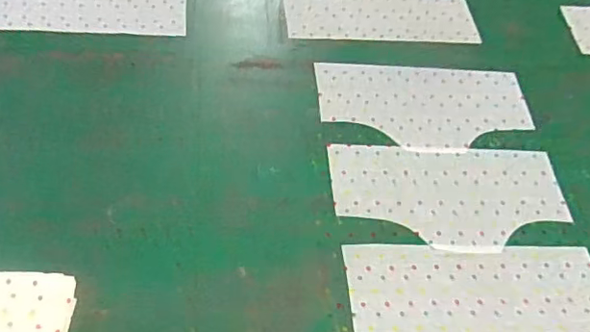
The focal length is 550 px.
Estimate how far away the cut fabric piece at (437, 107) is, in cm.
82.6
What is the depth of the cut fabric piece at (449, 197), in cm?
74.7
